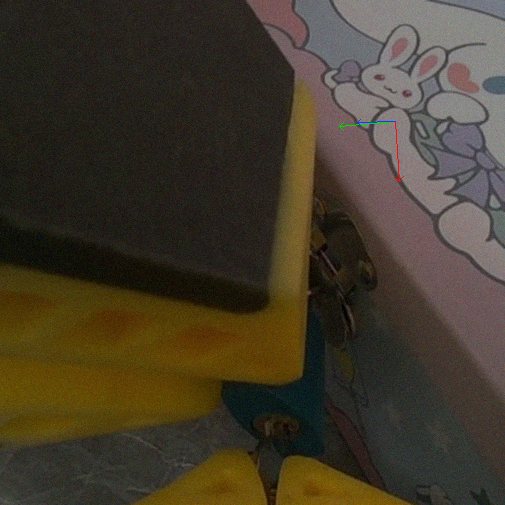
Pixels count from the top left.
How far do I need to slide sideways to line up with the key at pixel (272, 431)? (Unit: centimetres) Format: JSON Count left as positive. {"left_cm": 0.1}
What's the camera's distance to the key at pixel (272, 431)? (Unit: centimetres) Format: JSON {"answer_cm": 10.6}
